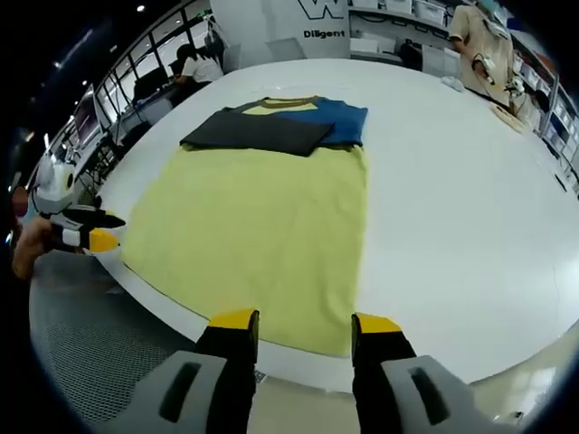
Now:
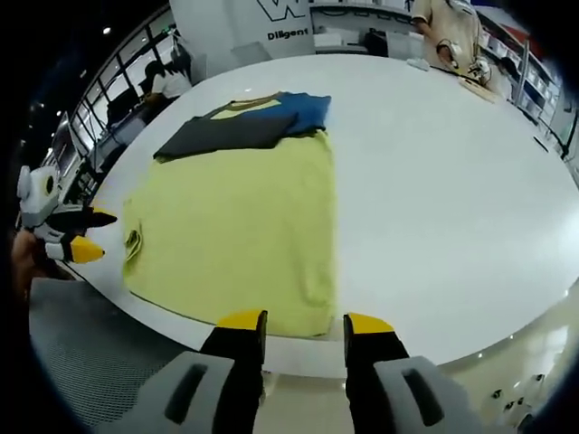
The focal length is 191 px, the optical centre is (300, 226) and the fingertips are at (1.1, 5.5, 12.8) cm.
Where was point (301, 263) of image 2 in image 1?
[326, 282]
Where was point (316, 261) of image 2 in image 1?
[340, 282]
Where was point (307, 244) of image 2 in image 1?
[333, 264]
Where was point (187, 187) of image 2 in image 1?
[213, 182]
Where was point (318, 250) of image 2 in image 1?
[344, 272]
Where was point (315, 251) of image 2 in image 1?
[339, 272]
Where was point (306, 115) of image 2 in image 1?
[343, 126]
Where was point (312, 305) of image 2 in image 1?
[333, 324]
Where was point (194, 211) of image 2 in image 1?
[219, 208]
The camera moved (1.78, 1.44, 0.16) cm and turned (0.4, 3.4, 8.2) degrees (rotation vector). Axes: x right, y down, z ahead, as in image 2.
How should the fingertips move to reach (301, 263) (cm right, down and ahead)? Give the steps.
Match in image 1: (326, 282)
Lens distortion: small
With the camera's turn undone = (326, 282) rotated by (-0.4, -3.4, -8.2) degrees = (322, 280)
Shift in x = 322 - 301 = 21 px
Pixels from centre = 322 - 300 = 22 px
Depth = (focal length * move right - pixels from centre * move ahead) / shift = (191 * 1.78 - 22 * 0.16) / 21 = (339.98 - 3.52) / 21 = 336.46 / 21 = 16.0 cm
Right of the camera = (x - centre x) * depth / focal length = (301 - 300) * 16.0 / 191 = 0.1 cm
Down from the camera = (y - centre y) * depth / focal length = (263 - 226) * 16.0 / 191 = 3.1 cm
From the fingertips = (right, down, depth) - fingertips = (0.1, 3.1, 16.0) - (1.1, 5.5, 12.8) = (-1.0, -2.4, 3.2) cm
Is that point where the fingertips would close? no
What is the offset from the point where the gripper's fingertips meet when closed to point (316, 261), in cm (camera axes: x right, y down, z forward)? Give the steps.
Match in image 1: (340, 282)
Lens distortion: too large to triangulate
Estimated depth ~ 15.0 cm
Right of the camera = (x - centre x) * depth / focal length = (316 - 300) * 15.0 / 191 = 1.3 cm
Down from the camera = (y - centre y) * depth / focal length = (261 - 226) * 15.0 / 191 = 2.7 cm
From the fingertips = (right, down, depth) - fingertips = (1.3, 2.7, 15.0) - (1.1, 5.5, 12.8) = (0.2, -2.8, 2.2) cm
Is that point where the fingertips would close? no
